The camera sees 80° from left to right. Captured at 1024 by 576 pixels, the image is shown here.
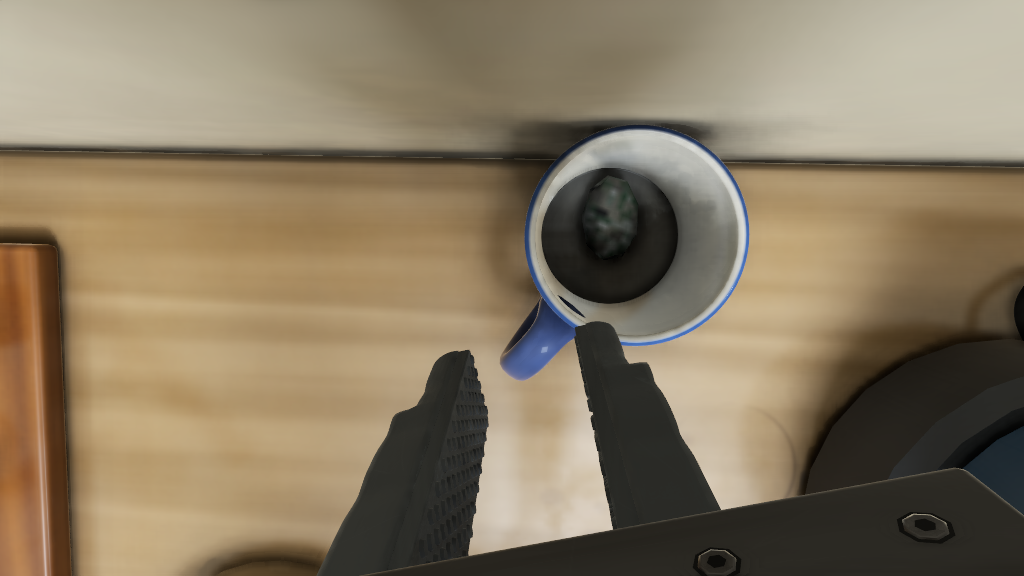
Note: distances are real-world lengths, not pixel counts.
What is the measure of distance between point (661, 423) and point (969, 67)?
11.3 centimetres

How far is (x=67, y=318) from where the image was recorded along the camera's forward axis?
1.084 feet

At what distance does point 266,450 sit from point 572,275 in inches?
7.54

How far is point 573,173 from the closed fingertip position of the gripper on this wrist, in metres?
0.12

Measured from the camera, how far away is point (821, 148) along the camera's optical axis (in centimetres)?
27.1

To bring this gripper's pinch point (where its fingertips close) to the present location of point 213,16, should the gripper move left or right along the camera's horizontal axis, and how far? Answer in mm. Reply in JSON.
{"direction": "left", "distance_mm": 64}

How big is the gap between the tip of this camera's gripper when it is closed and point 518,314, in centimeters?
13.5

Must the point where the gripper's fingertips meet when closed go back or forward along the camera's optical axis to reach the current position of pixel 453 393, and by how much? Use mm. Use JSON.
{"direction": "back", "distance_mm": 32}

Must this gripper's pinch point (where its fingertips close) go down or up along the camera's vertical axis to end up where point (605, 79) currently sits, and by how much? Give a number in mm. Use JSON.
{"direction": "up", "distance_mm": 81}

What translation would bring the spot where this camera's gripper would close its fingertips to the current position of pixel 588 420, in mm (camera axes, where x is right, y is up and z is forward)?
(35, -44, 138)

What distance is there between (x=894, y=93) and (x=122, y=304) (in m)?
0.36

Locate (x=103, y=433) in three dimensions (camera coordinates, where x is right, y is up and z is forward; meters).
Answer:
(-0.225, -0.080, 0.335)

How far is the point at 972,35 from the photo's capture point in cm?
12.0

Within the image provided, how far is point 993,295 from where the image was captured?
0.31 metres

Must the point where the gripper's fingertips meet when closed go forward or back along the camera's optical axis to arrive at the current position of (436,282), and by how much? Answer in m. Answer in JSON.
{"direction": "forward", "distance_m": 0.135}

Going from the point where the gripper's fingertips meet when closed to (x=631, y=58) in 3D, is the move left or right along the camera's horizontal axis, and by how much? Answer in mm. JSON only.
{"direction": "right", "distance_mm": 22}

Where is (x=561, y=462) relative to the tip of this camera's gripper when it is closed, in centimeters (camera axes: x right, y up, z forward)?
(2.1, -6.7, 14.0)

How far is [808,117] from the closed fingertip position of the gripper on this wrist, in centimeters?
12.6

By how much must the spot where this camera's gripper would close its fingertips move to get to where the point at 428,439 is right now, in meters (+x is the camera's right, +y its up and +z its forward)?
(-0.023, -0.006, -0.055)

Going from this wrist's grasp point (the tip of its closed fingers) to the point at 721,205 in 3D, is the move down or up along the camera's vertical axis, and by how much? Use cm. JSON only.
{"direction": "up", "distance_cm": 5.7}
